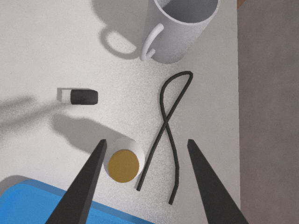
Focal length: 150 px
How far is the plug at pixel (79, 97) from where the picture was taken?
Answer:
241 millimetres
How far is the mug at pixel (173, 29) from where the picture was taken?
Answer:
193 millimetres
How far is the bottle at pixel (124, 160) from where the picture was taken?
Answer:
148 millimetres
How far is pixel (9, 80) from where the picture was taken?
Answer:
245 millimetres
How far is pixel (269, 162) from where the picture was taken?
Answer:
549 millimetres
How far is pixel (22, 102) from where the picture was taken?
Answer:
243 millimetres
